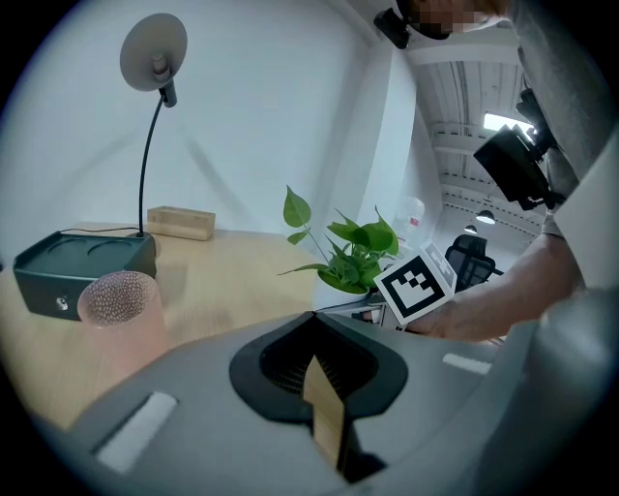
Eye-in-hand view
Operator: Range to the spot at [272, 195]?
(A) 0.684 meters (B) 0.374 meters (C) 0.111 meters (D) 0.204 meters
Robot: A
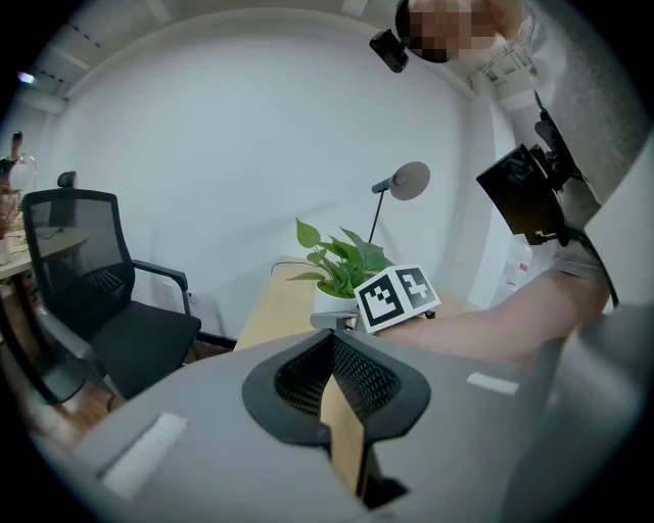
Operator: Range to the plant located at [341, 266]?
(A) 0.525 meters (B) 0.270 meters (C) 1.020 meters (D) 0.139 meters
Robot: B
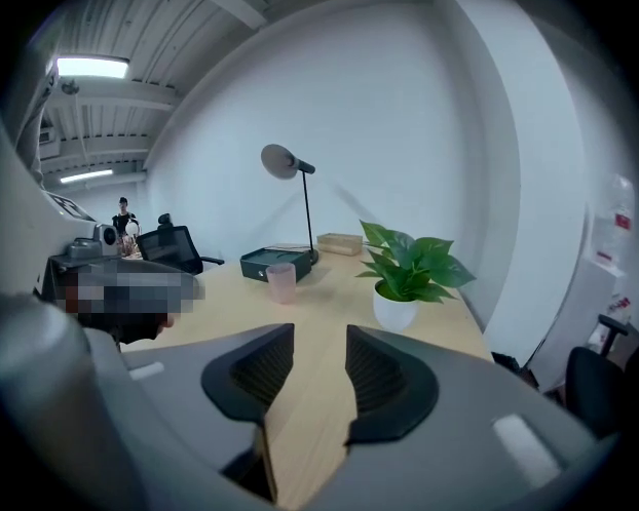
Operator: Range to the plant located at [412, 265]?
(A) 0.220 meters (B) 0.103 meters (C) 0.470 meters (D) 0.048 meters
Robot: A
